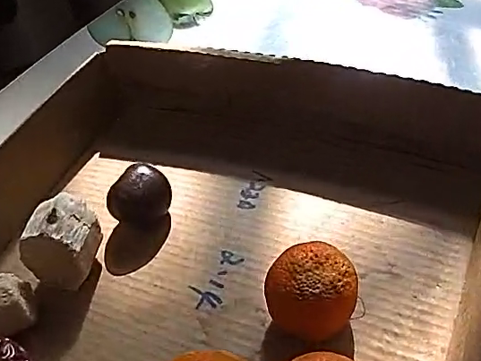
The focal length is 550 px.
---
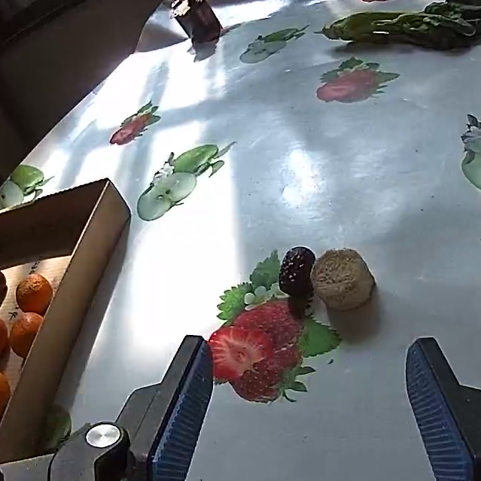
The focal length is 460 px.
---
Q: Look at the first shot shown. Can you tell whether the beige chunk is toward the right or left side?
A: Left
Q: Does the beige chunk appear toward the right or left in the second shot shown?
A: Right
